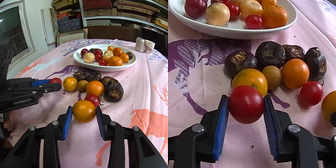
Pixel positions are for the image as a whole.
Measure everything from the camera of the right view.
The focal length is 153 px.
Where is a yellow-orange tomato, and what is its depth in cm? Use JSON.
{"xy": [250, 80], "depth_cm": 14.4}
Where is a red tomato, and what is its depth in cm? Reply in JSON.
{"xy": [246, 104], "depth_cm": 10.7}
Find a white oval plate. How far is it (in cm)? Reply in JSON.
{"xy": [184, 18], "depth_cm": 19.6}
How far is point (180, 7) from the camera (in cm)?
26.2
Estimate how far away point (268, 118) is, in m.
0.097
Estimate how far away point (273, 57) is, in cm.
19.2
